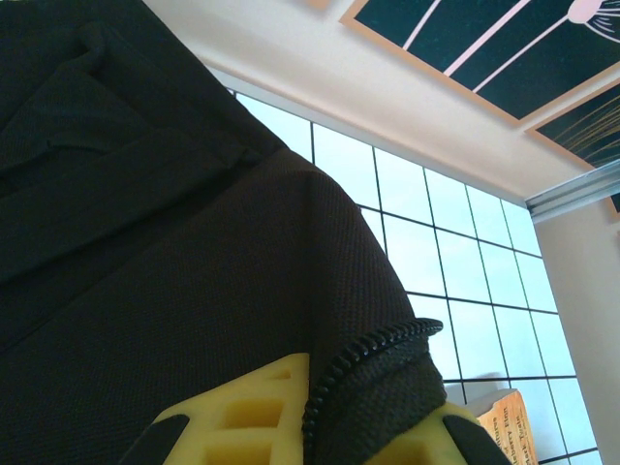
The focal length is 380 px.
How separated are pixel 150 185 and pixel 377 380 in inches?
8.66

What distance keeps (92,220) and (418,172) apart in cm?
44.9

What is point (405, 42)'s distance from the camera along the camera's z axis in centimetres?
41.4

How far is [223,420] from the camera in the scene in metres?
0.07

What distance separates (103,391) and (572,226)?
2.698 feet

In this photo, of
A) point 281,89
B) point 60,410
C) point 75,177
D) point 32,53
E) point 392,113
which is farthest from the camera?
point 392,113

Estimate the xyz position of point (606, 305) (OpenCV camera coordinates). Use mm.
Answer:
(516, 123, 655)

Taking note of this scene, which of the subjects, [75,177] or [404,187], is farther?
[404,187]

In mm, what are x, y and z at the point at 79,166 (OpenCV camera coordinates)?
(-143, -43, 238)

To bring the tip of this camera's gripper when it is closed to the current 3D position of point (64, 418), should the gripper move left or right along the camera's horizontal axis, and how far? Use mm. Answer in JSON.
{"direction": "left", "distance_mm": 101}

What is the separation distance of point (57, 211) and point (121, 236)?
3.6 centimetres

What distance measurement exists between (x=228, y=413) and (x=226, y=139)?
24.3 cm

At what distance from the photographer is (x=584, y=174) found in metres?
0.69

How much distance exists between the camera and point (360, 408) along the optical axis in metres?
0.06

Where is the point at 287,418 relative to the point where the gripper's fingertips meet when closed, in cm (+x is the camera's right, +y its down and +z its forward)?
(-0.5, -0.3, -2.9)

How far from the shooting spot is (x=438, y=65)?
446 mm

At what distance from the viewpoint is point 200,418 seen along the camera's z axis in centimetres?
6.4

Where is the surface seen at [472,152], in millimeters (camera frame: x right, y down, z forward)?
(262, -131, 610)

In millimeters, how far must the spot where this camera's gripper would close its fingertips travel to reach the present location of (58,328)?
150

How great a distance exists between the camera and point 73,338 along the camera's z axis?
178mm

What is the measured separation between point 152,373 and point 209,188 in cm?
13.7

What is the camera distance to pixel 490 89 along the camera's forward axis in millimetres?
485

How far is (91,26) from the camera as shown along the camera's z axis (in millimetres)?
273

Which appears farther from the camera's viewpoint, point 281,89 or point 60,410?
point 281,89

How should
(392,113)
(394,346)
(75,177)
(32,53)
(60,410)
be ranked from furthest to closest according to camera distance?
(392,113), (32,53), (75,177), (60,410), (394,346)

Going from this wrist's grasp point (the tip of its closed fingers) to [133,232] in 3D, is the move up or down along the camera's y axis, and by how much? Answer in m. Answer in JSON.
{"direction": "up", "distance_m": 0.036}

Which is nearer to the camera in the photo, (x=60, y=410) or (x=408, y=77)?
(x=60, y=410)
